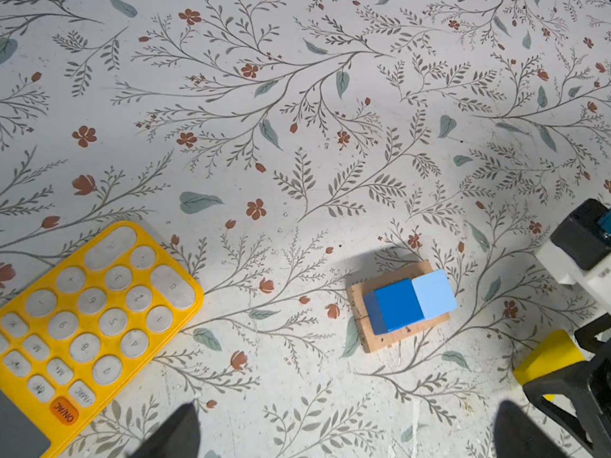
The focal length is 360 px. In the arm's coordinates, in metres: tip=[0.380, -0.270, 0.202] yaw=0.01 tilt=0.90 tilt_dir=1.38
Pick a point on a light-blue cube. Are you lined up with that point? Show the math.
Light-blue cube: pixel (436, 293)
Spot straight below the gripper: (280, 401)
Error right in the picture ~ 0.107 m
Error up in the picture ~ 0.068 m
Picture right, in the arm's axes = (cos(yaw), sin(yaw)) = (cos(0.01), sin(0.01)) = (1.000, 0.010)
Picture up, in the arm's axes = (-sin(yaw), cos(yaw)) = (-0.010, 1.000)
Move = error right * picture right + error up * picture up = 0.107 * (1.000, 0.010) + 0.068 * (-0.010, 1.000) = (0.106, 0.069) m
New position = tip + move = (0.380, -0.270) + (0.106, 0.069) = (0.486, -0.201) m
Length of the move = sqrt(0.106**2 + 0.069**2) = 0.126 m
Lined up (within 0.02 m)? 0.126 >= 0.02, so no
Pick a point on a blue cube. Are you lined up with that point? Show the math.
Blue cube: pixel (397, 304)
Spot straight below the gripper: (280, 401)
Error right in the picture ~ 0.076 m
Error up in the picture ~ 0.059 m
Picture right, in the arm's axes = (cos(yaw), sin(yaw)) = (cos(0.01), sin(0.01)) = (1.000, 0.010)
Picture up, in the arm's axes = (-sin(yaw), cos(yaw)) = (-0.010, 1.000)
Move = error right * picture right + error up * picture up = 0.076 * (1.000, 0.010) + 0.059 * (-0.010, 1.000) = (0.075, 0.060) m
New position = tip + move = (0.380, -0.270) + (0.075, 0.060) = (0.455, -0.210) m
Length of the move = sqrt(0.075**2 + 0.060**2) = 0.096 m
Lined up (within 0.02 m)? 0.096 >= 0.02, so no
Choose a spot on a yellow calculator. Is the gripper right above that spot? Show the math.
Yellow calculator: pixel (53, 351)
Spot straight below the gripper: (280, 401)
Error right in the picture ~ -0.143 m
Error up in the picture ~ 0.029 m
Picture right, in the arm's axes = (cos(yaw), sin(yaw)) = (cos(0.01), sin(0.01)) = (1.000, 0.010)
Picture up, in the arm's axes = (-sin(yaw), cos(yaw)) = (-0.010, 1.000)
Move = error right * picture right + error up * picture up = -0.143 * (1.000, 0.010) + 0.029 * (-0.010, 1.000) = (-0.143, 0.028) m
New position = tip + move = (0.380, -0.270) + (-0.143, 0.028) = (0.237, -0.242) m
Length of the move = sqrt((-0.143)**2 + 0.028**2) = 0.146 m
Lined up (within 0.02 m)? 0.146 >= 0.02, so no
